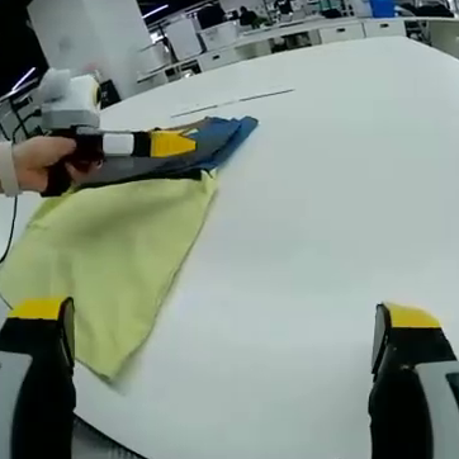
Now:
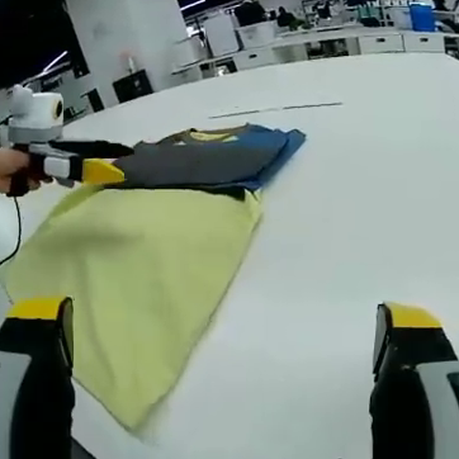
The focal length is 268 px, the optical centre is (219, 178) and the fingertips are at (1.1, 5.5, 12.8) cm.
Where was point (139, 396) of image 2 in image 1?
[117, 350]
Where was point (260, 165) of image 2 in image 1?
[215, 148]
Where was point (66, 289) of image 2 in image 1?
[55, 283]
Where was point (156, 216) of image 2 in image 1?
[126, 203]
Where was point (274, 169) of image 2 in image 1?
[228, 151]
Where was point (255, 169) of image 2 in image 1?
[210, 152]
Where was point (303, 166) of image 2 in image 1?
[256, 149]
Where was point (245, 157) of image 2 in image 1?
[202, 145]
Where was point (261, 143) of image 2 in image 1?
[218, 132]
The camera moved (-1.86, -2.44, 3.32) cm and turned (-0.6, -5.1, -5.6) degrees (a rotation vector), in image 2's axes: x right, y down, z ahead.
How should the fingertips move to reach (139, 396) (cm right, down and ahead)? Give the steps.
In image 1: (117, 350)
Lens distortion: too large to triangulate
Estimated depth ≈ 11.9 cm
Right of the camera ≈ -4.9 cm
Down from the camera ≈ 13.5 cm
From the fingertips = (right, down, depth) - fingertips = (-4.9, 13.5, 11.9) - (1.1, 5.5, 12.8) = (-6.0, 8.0, -0.9) cm
Between the fingers? no
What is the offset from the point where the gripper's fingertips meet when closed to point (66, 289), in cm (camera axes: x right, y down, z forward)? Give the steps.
In image 1: (55, 283)
Lens distortion: too large to triangulate
Estimated depth ≈ 22.5 cm
Right of the camera ≈ -15.7 cm
Down from the camera ≈ 11.4 cm
From the fingertips = (right, down, depth) - fingertips = (-15.7, 11.4, 22.5) - (1.1, 5.5, 12.8) = (-16.8, 5.9, 9.7) cm
Between the fingers? no
